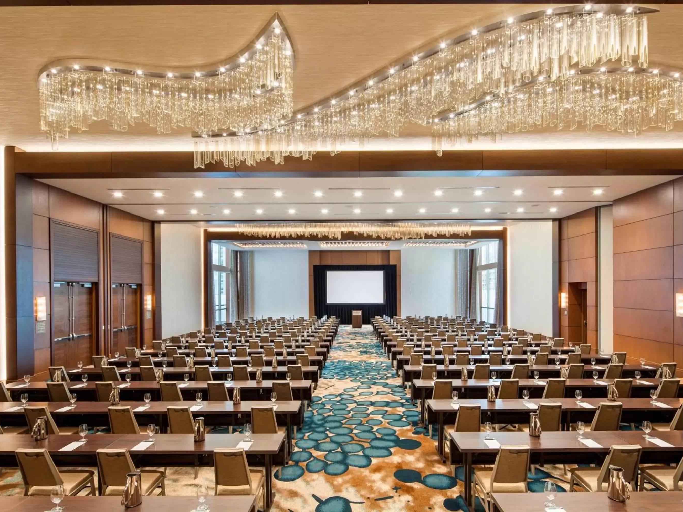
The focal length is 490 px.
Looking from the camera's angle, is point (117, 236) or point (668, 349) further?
point (117, 236)

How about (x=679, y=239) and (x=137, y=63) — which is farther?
(x=679, y=239)

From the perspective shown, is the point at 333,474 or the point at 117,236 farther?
the point at 117,236

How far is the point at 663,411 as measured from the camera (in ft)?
21.8

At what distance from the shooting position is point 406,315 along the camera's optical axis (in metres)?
30.3

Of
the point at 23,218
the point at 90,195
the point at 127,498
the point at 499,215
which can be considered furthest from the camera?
the point at 499,215

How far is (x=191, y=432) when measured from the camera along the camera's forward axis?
5872mm

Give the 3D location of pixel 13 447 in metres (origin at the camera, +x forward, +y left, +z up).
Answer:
(4.81, 3.12, -1.83)

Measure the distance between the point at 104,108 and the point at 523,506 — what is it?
6.36 meters

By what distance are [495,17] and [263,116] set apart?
10.2 ft

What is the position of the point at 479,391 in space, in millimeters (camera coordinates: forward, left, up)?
(8172, -2312, -2269)

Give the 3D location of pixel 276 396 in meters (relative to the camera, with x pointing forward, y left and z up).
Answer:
(6.82, 0.89, -1.93)

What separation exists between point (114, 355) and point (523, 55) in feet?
39.2

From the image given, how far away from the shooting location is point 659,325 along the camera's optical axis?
1057 centimetres

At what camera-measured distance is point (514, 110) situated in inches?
258

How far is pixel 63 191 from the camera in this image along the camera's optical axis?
11.3 m

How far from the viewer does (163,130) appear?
6.97 metres

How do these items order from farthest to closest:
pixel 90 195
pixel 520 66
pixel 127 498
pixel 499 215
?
1. pixel 499 215
2. pixel 90 195
3. pixel 520 66
4. pixel 127 498

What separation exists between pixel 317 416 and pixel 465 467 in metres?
4.12

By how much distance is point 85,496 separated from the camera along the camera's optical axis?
13.1ft

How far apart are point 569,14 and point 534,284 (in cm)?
1576

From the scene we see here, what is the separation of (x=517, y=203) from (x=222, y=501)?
12.1 m

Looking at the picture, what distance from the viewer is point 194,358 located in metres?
11.4
